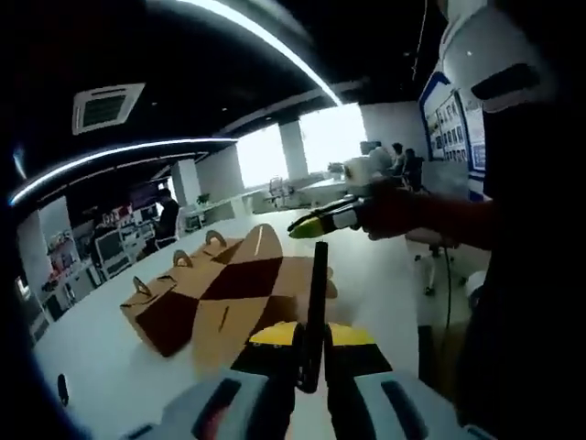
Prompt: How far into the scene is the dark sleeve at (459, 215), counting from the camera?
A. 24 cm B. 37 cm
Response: A

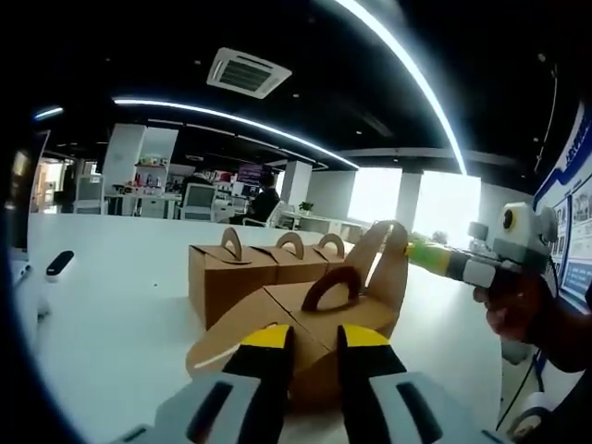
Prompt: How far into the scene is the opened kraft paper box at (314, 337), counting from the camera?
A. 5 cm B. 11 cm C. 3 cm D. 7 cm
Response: B

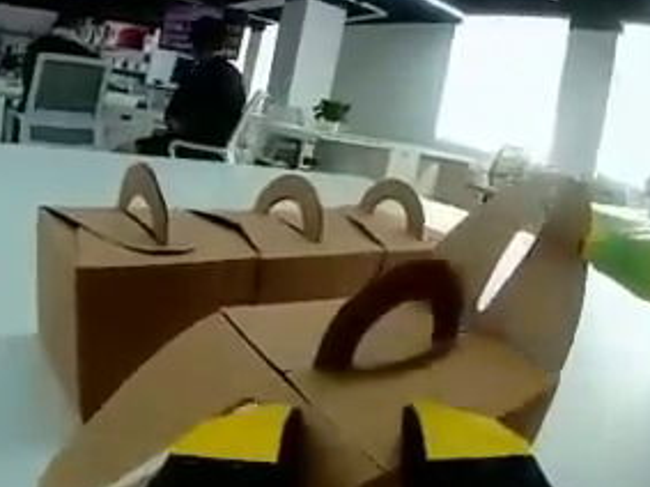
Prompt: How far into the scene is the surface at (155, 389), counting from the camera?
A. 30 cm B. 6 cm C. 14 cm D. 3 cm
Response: C

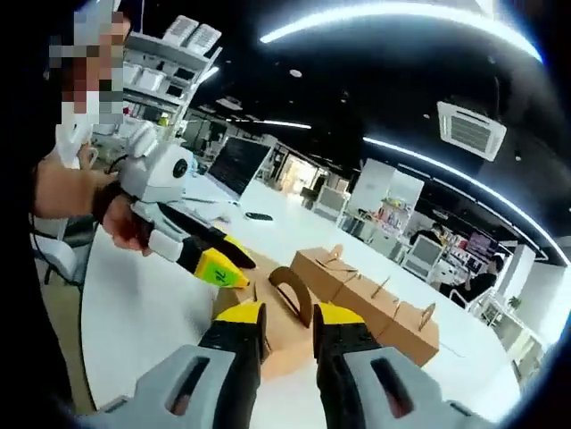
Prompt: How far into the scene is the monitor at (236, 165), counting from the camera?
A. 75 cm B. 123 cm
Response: A

